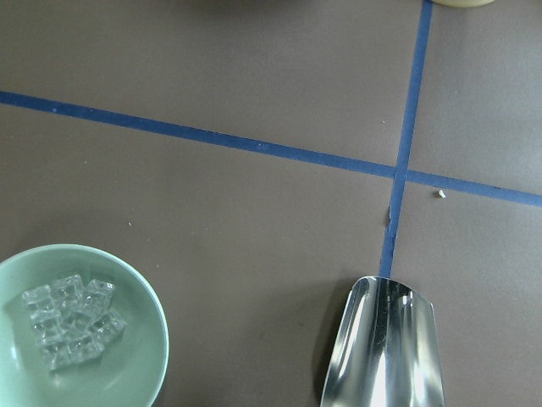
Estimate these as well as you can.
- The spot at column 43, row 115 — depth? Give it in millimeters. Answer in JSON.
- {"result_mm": 310}
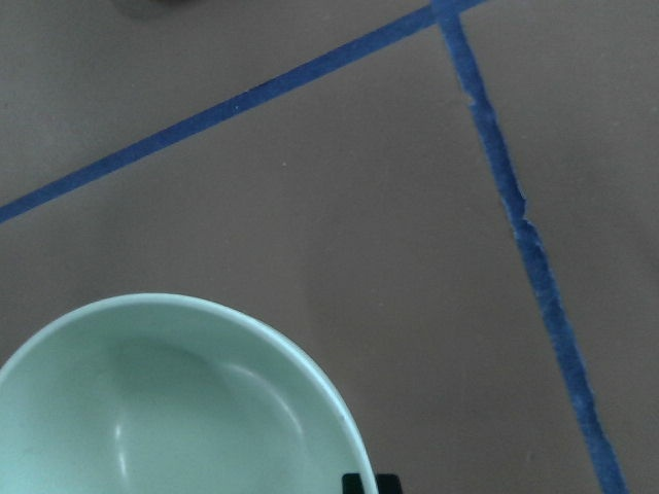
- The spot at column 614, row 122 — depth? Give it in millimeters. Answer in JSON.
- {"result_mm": 200}
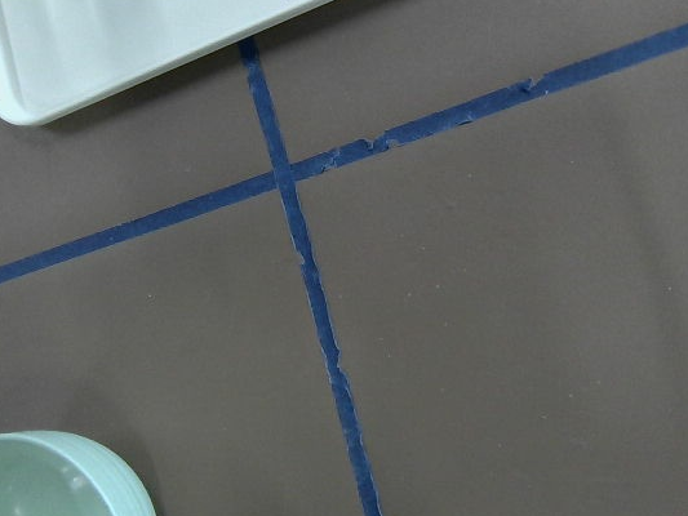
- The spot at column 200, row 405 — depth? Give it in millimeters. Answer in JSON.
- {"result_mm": 339}
